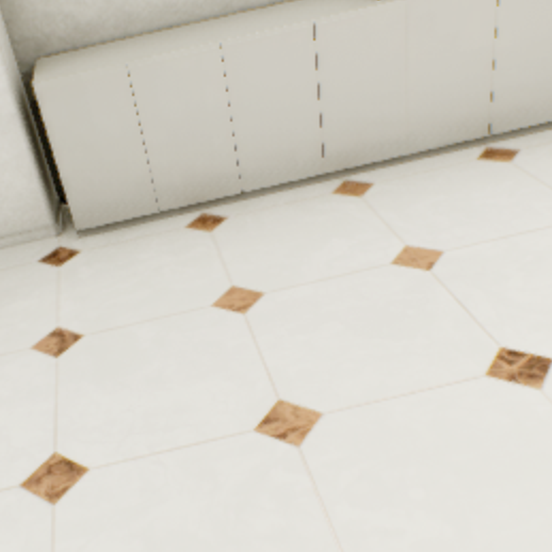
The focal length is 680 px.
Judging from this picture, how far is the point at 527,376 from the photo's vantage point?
223 centimetres

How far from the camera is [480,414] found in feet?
6.92

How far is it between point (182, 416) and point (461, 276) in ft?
4.05

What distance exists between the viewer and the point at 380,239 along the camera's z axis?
306cm

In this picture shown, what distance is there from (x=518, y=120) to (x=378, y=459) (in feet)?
7.82

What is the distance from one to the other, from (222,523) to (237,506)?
0.23 feet

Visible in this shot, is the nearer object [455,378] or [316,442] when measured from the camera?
[316,442]

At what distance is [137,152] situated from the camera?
327cm

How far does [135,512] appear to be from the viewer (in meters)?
1.88

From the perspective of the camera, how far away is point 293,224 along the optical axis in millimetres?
3273

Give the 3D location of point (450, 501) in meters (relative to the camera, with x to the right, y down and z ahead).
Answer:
(0.44, 0.60, 1.84)

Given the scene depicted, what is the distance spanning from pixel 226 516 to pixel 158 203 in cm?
195

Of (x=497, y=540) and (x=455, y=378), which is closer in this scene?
(x=497, y=540)

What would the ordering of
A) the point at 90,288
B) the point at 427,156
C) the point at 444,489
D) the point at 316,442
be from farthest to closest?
the point at 427,156, the point at 90,288, the point at 316,442, the point at 444,489

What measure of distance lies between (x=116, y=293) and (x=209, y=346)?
24.8 inches

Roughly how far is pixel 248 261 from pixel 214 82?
872mm

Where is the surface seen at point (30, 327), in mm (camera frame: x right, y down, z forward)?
(-1044, 218, 2758)

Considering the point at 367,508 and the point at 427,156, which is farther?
the point at 427,156

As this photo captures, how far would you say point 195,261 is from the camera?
3.08 metres

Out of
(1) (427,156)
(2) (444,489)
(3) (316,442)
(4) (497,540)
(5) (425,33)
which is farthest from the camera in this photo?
(1) (427,156)

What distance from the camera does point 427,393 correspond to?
2206 mm

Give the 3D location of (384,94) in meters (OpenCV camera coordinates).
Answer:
(0.50, -0.87, 3.48)

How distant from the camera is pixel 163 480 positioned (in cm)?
197
